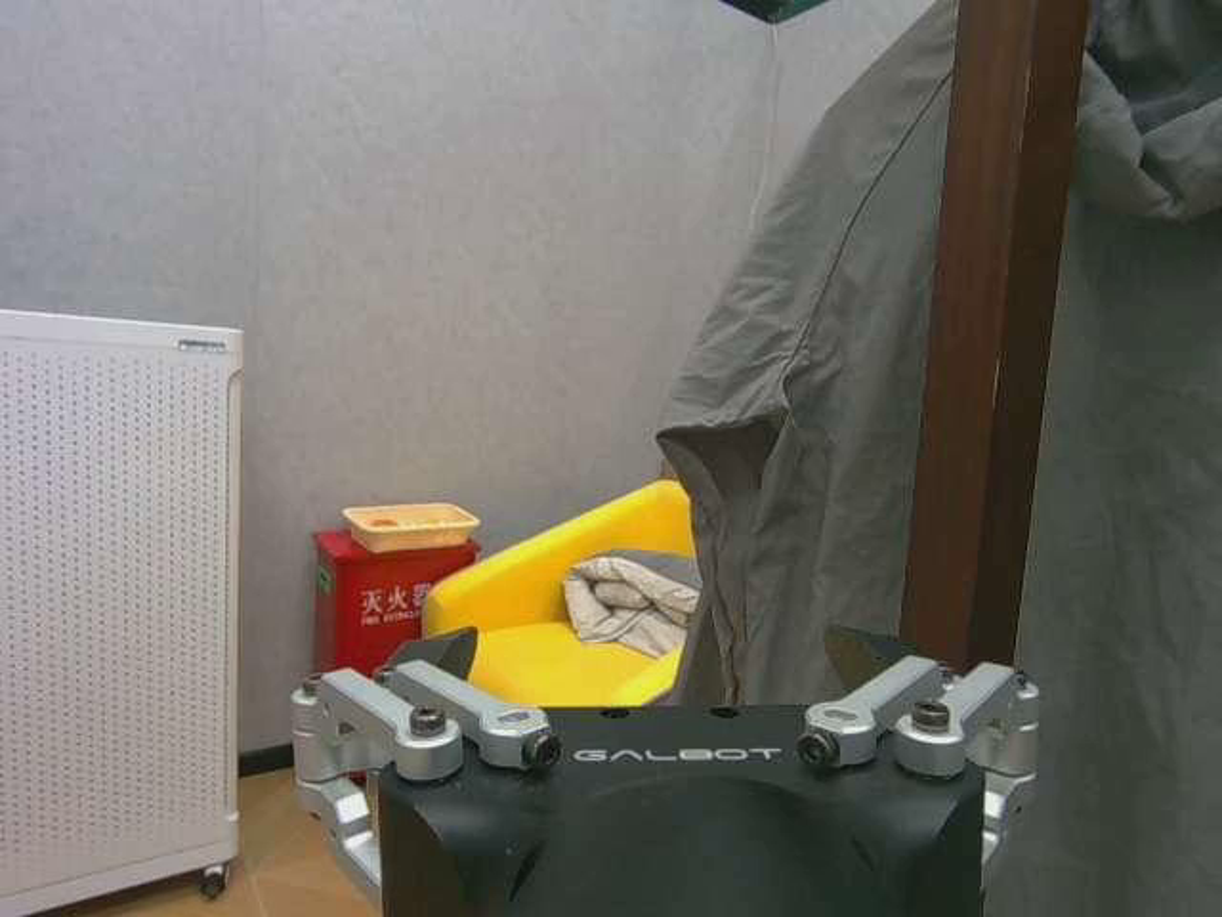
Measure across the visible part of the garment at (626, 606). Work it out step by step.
Physical span ~ 21.9 cm
Edges: (619, 641), (639, 551)
Span in pixels = sqrt((639 - 619)**2 + (641 - 551)**2) = 92 px
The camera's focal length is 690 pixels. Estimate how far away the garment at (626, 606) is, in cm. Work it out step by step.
Distance from the camera = focal length * physical span / span in pixels = 690 * 21.9 / 92 = 164.2 cm
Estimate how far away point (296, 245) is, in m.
1.445
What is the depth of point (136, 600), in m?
1.148
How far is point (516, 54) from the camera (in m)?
1.611
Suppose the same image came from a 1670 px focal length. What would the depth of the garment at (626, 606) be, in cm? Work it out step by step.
Distance from the camera = focal length * physical span / span in pixels = 1670 * 21.9 / 92 = 397.5 cm
